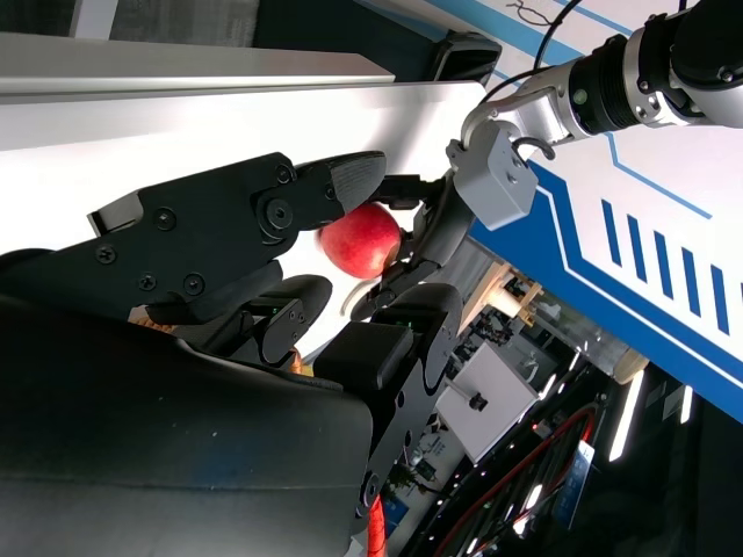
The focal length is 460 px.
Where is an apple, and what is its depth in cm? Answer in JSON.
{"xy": [361, 243], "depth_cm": 43.6}
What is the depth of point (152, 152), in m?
0.245
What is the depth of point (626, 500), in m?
2.529
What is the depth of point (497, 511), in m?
3.281
